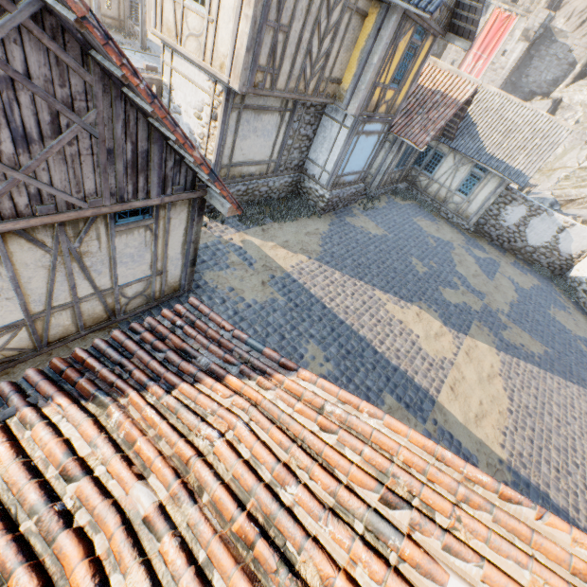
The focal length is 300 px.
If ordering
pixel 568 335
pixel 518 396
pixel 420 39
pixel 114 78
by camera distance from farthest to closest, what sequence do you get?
1. pixel 568 335
2. pixel 420 39
3. pixel 518 396
4. pixel 114 78

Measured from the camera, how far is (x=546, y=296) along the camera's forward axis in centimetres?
1585

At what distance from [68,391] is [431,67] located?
18848 millimetres

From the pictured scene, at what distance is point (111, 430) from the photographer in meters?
2.31

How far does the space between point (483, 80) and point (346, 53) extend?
44.2 meters

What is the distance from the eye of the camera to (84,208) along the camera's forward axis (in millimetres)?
4248

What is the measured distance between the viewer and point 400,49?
10.2 metres

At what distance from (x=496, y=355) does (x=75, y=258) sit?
491 inches

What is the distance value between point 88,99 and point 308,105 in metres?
9.17

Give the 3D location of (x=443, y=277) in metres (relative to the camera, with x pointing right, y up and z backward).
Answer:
(6.63, 0.69, -13.35)

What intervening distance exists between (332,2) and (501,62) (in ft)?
150

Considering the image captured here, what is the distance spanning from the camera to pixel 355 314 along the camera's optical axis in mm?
9576

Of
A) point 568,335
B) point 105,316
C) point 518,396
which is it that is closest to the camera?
point 105,316

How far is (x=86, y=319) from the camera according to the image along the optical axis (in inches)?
237

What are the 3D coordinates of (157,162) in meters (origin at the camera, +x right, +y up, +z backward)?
(-2.04, 1.97, -4.59)

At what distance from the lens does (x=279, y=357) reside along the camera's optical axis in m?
3.03

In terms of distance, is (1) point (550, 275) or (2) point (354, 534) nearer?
(2) point (354, 534)

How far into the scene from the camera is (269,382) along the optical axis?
2752 mm

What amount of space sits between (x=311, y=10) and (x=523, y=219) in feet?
53.5

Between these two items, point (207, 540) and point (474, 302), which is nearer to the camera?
point (207, 540)

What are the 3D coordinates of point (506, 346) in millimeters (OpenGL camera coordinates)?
(8016, -1973, -11307)

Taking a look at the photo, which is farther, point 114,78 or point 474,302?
point 474,302

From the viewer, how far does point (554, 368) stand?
11342 millimetres
